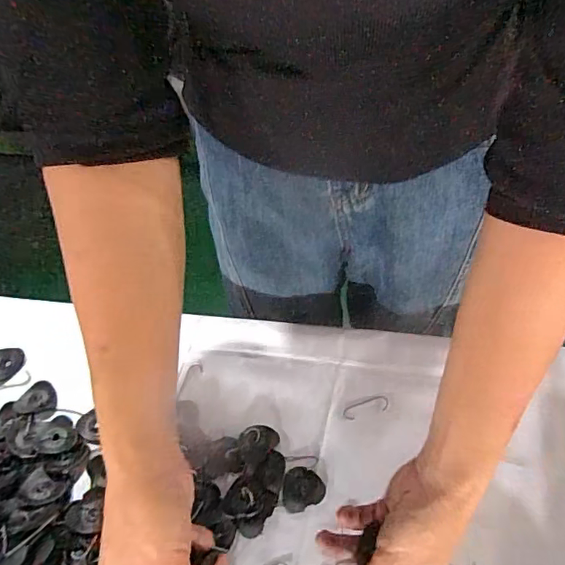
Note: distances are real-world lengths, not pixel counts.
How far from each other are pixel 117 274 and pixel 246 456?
0.718 ft

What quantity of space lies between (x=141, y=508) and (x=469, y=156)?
330 mm

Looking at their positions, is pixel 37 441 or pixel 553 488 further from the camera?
pixel 37 441

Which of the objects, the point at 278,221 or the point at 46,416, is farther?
the point at 46,416

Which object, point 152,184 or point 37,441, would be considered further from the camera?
point 37,441

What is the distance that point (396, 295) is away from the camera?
1.582ft

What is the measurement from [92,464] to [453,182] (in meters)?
0.40

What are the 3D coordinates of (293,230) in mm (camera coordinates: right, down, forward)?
(12, -49, 451)

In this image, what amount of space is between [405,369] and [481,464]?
177 mm

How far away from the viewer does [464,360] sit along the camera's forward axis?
304 millimetres

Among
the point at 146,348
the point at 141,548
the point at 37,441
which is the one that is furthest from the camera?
the point at 37,441

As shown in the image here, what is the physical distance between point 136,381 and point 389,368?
251 mm

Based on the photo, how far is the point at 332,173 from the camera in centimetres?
37.8

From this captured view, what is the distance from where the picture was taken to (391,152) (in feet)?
1.19

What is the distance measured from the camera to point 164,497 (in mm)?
296

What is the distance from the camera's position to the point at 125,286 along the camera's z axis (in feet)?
1.04

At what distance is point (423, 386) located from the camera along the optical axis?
452 millimetres

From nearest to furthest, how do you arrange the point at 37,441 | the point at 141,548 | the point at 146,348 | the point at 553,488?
1. the point at 141,548
2. the point at 146,348
3. the point at 553,488
4. the point at 37,441

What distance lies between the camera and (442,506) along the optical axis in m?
0.30

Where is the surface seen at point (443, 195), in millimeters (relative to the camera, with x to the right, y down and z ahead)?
(136, -73, 391)

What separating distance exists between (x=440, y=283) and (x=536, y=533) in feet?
0.74

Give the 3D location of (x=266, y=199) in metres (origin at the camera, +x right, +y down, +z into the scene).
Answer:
(-0.012, -0.075, 0.433)

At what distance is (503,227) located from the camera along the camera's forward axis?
0.28 m
